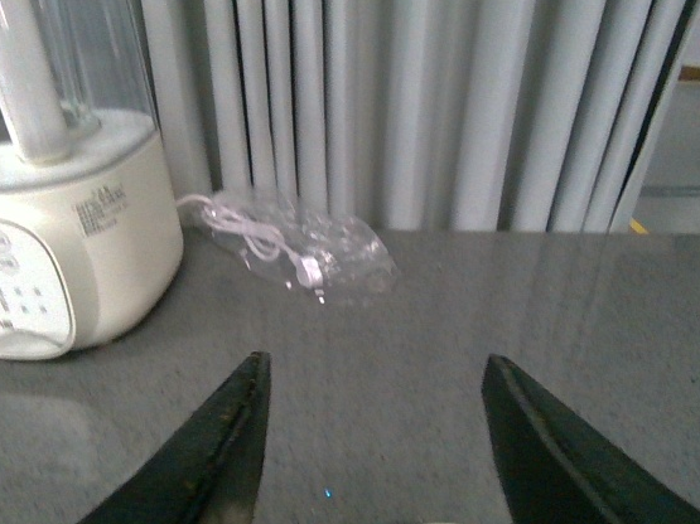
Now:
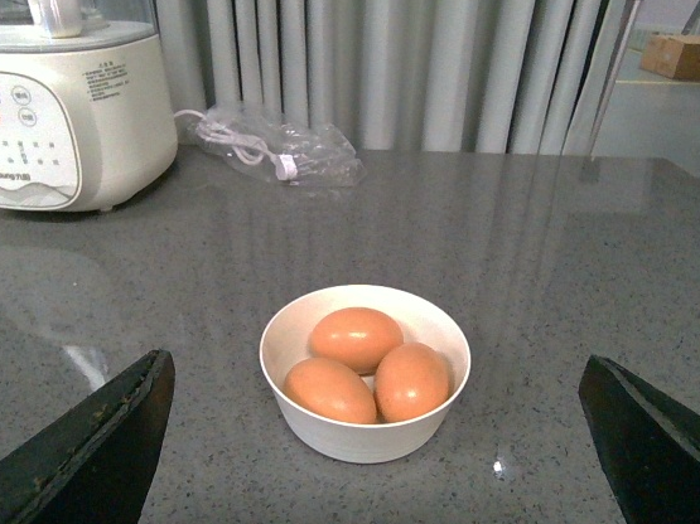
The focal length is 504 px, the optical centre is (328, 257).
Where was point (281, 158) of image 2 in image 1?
[304, 263]
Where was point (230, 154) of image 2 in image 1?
[242, 247]
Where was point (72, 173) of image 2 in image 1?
[63, 320]
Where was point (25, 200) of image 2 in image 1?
[9, 349]
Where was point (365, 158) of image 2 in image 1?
[394, 247]
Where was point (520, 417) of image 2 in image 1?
out of view
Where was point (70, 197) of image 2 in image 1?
[61, 344]
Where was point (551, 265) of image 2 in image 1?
[637, 419]
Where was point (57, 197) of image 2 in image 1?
[46, 345]
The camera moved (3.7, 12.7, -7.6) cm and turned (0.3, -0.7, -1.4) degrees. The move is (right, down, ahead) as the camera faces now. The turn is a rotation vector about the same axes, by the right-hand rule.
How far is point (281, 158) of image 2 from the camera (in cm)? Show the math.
Match in image 1: (304, 263)
Lens distortion: small
Corrected for the turn = (304, 263) rotated by (-0.3, 0.7, 1.4) degrees = (310, 265)
Shift in y = 265 - 158 = 107 px
Pixels from centre = 265 - 257 = 8 px
Depth = (focal length * move down - pixels from centre * move ahead) / shift = (504 * 12.7 - 8 * (-7.6)) / 107 = (6400.8 - (-60.8)) / 107 = 6461.6 / 107 = 60.4 cm
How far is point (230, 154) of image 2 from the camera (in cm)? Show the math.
Match in image 1: (242, 247)
Lens distortion: small
Corrected for the turn = (242, 247) rotated by (-0.3, 0.7, 1.4) degrees = (249, 248)
Shift in y = 248 - 154 = 94 px
Pixels from centre = 248 - 257 = -9 px
Depth = (focal length * move down - pixels from centre * move ahead) / shift = (504 * 12.7 - (-9) * (-7.6)) / 94 = (6400.8 - 68.4) / 94 = 6332.4 / 94 = 67.4 cm
